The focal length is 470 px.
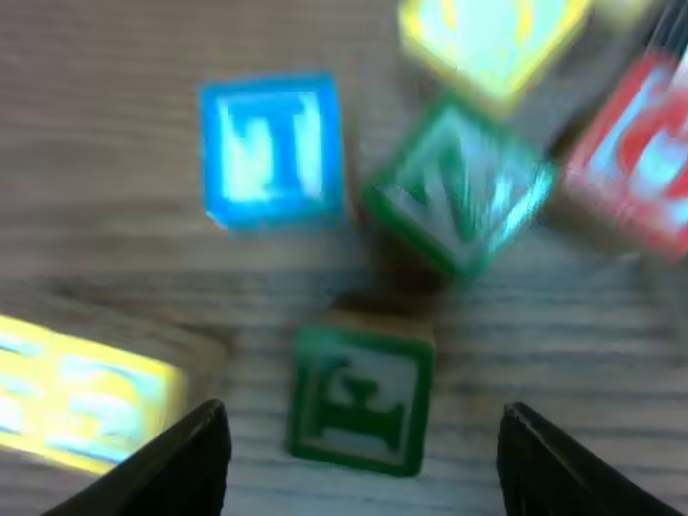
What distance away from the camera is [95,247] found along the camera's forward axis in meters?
0.141

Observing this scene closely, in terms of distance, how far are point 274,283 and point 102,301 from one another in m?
0.053

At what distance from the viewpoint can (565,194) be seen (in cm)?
10.0

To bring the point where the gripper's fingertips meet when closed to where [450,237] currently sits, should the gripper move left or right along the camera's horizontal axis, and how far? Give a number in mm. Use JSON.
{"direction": "right", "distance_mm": 19}

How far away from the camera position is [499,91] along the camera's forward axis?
0.306 ft

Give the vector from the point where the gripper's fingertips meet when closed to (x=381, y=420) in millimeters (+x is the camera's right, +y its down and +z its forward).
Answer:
(5, -1, 2)

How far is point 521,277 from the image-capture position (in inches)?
4.78

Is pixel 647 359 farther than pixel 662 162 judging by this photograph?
Yes

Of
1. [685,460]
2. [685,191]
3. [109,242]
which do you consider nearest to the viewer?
[685,191]

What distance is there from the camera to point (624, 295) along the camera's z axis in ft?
0.385

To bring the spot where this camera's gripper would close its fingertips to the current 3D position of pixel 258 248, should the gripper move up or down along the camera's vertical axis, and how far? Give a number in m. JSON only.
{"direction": "up", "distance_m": 0.037}

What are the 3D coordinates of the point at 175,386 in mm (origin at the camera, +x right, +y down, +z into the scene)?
(-38, 29, 105)

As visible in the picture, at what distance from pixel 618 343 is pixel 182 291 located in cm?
12.0

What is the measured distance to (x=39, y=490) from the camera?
14.4 centimetres

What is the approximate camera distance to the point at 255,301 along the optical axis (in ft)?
0.436

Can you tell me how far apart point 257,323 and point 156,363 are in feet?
0.109

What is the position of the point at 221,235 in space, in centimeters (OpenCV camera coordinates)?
(-3.5, -0.6, 13.5)

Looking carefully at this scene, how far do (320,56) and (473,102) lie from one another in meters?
0.052

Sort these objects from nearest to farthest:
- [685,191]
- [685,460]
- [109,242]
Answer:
[685,191] < [685,460] < [109,242]

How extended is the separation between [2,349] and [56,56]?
0.089 meters

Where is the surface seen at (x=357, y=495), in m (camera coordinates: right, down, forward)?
(0.004, 0.066, 0.128)

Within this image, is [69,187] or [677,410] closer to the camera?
[677,410]

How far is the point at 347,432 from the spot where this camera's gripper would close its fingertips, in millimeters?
4

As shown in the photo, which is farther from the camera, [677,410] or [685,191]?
[677,410]

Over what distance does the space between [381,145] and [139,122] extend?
0.072 metres

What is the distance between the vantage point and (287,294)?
13.1cm

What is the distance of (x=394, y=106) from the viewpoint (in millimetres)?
127
